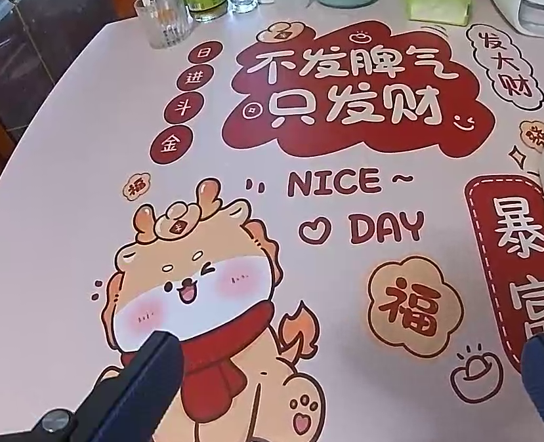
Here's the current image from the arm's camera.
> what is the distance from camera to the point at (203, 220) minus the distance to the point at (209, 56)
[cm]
approximately -18.1 centimeters
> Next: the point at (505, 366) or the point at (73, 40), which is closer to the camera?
the point at (505, 366)
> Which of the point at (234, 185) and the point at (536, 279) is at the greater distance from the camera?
the point at (234, 185)
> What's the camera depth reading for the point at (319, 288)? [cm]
approximately 34.0 centimeters
